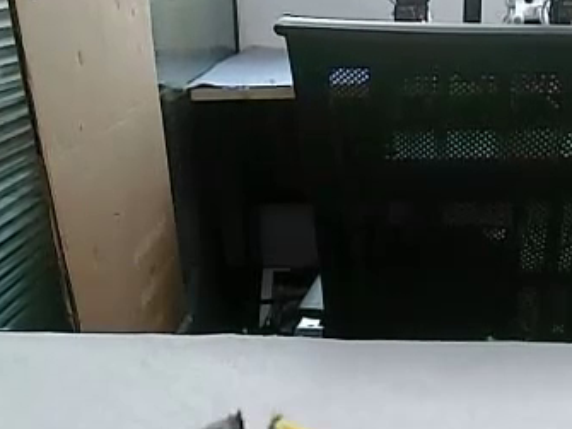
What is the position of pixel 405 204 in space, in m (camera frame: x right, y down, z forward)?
(0.104, -0.009, 0.672)

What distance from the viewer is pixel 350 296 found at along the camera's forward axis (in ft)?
2.340

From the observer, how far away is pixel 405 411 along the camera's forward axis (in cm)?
39.9

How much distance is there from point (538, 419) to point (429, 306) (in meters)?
0.316

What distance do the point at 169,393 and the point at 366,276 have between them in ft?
1.032

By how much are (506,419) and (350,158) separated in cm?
31.5

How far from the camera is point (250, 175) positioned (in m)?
1.611

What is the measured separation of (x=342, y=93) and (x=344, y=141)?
0.041 meters

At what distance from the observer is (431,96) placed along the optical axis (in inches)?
24.82

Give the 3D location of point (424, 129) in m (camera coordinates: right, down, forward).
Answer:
(0.115, -0.070, 0.643)

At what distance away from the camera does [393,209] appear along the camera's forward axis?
2.215ft

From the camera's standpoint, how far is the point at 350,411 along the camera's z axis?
401 millimetres

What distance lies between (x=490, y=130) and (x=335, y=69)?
0.449 ft

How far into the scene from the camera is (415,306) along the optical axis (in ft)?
2.328

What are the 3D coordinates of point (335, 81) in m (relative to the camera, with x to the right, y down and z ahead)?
(0.040, -0.108, 0.635)

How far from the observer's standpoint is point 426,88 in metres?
0.628

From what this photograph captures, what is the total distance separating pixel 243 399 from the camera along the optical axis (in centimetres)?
41.7
